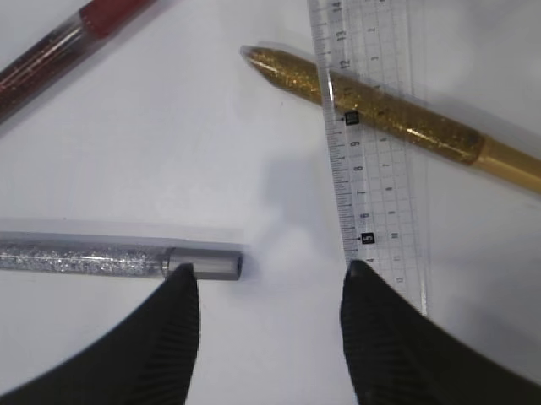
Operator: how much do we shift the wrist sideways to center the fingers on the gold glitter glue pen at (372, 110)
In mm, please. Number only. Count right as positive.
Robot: 41
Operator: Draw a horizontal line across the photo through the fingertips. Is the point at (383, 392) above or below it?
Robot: below
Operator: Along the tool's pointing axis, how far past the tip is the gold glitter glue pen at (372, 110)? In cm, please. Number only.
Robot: 5.5
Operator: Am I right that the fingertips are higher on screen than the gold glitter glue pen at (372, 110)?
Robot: no
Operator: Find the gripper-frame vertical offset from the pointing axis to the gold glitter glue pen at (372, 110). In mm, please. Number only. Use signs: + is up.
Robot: 34
